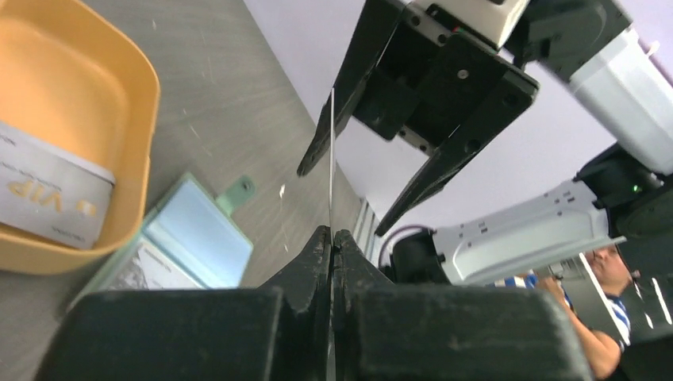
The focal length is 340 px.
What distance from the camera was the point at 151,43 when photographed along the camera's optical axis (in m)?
0.365

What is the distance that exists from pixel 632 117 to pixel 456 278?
0.253 m

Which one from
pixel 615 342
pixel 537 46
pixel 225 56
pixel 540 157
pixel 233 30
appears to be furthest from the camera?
pixel 615 342

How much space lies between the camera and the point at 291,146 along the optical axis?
1.876 ft

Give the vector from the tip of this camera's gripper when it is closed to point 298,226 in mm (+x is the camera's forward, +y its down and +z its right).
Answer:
(327, 29, -50)

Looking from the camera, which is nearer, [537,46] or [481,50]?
[481,50]

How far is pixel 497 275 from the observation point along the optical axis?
0.443 metres

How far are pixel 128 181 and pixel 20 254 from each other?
8.3 centimetres

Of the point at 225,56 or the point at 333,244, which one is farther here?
the point at 225,56

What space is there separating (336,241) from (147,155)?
0.601ft

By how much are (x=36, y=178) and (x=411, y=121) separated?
0.241 meters

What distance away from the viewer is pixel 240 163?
41.7cm

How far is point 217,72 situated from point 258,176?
6.12 inches

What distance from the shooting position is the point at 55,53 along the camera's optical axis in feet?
0.828

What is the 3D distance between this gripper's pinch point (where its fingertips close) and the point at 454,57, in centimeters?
13.0

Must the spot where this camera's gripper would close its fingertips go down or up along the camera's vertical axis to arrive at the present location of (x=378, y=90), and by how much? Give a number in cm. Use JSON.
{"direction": "up", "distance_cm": 8.8}

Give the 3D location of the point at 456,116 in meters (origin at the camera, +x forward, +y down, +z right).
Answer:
(0.223, -0.050, 0.078)

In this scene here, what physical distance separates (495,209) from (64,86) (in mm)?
750

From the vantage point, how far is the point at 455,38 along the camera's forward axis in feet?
0.626

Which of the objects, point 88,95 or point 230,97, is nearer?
point 88,95

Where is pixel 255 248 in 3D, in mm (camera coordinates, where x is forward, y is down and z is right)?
(371, 60, -88)

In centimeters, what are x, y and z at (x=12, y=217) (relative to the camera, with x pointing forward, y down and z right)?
(18.1, 1.3, -17.3)

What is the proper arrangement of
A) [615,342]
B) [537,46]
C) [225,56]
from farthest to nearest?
[615,342], [225,56], [537,46]

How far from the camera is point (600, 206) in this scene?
38.2 cm

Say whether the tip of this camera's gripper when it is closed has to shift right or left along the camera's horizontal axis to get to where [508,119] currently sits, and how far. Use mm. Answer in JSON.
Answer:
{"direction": "right", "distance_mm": 102}

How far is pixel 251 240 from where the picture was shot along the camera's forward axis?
0.372 meters

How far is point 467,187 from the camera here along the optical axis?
0.738 metres
